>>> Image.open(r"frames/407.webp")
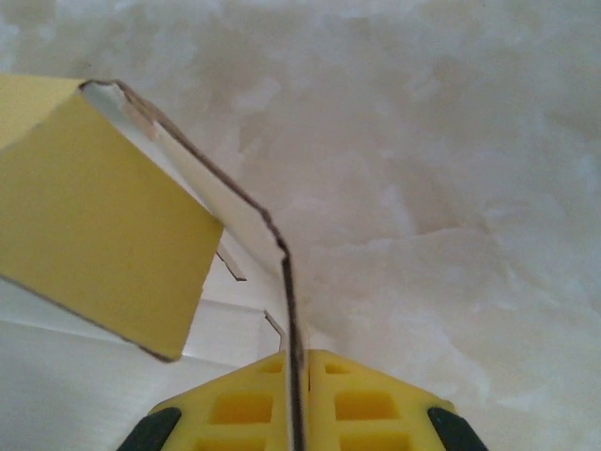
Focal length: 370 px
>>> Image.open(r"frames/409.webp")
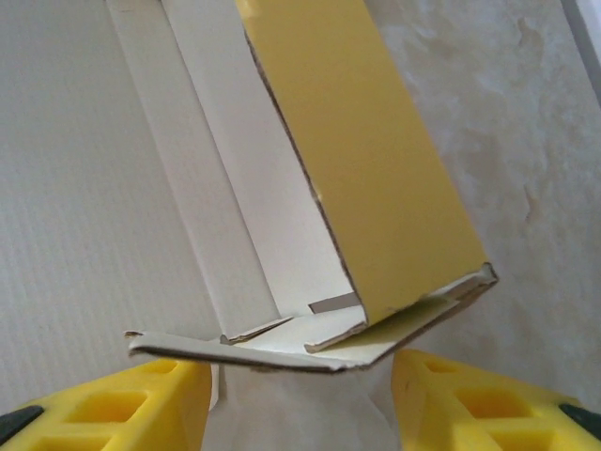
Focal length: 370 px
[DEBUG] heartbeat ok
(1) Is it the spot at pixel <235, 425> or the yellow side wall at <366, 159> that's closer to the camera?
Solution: yellow side wall at <366, 159>
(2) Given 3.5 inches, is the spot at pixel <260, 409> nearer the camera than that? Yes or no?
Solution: No.
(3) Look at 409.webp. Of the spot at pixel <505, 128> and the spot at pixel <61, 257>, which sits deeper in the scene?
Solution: spot at pixel <505, 128>
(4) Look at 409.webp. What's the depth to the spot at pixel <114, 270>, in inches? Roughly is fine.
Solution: 7
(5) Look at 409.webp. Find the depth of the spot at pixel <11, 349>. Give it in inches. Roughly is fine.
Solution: 6
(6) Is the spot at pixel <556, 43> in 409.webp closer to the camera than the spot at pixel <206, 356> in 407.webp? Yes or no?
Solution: No.
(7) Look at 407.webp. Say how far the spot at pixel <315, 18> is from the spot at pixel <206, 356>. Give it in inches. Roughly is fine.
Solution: 7
